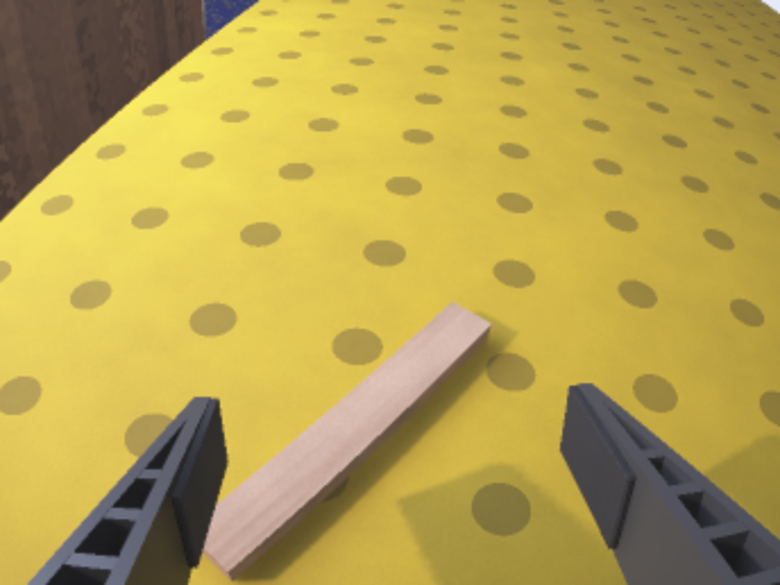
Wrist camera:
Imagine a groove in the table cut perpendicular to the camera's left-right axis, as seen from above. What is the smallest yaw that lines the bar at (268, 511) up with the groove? 35 deg.
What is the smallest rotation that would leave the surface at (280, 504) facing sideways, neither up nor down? 89 deg.
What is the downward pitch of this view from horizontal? 42 deg.
